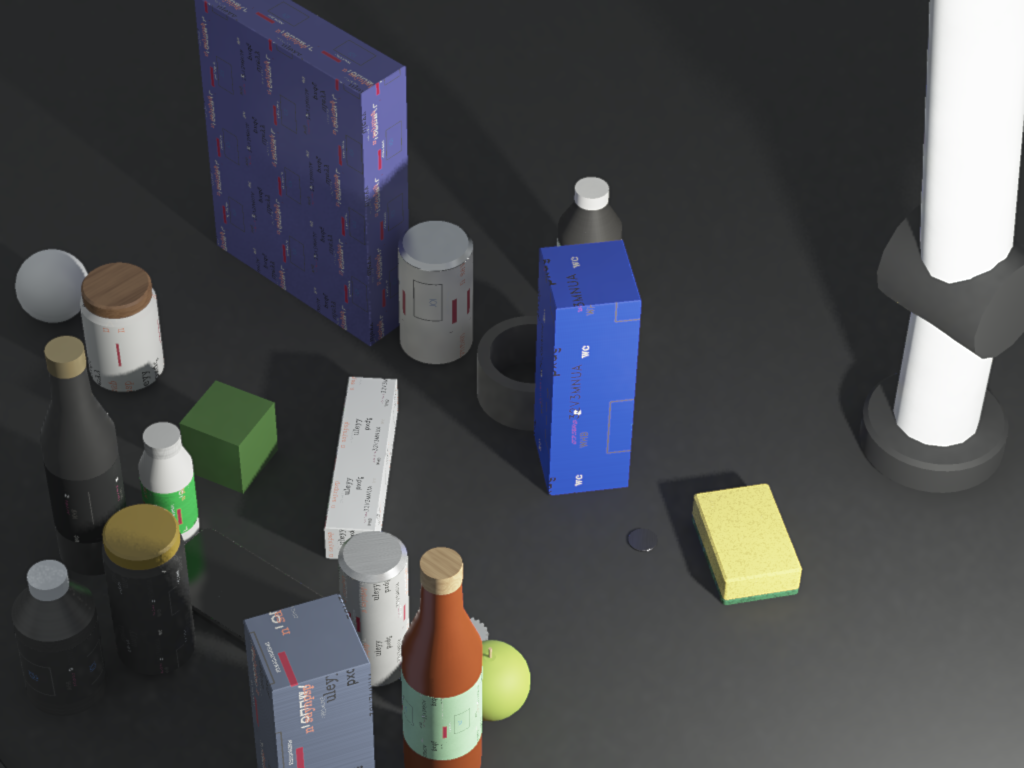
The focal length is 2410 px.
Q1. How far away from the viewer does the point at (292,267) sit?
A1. 222 cm

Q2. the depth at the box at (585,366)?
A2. 197 cm

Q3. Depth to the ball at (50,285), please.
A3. 217 cm

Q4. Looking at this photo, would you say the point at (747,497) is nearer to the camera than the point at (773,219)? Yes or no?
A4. Yes

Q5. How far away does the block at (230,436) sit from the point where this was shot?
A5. 203 cm

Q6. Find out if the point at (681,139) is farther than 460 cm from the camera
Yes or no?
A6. No

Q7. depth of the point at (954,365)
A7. 200 cm

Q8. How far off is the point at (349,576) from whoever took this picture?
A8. 183 cm

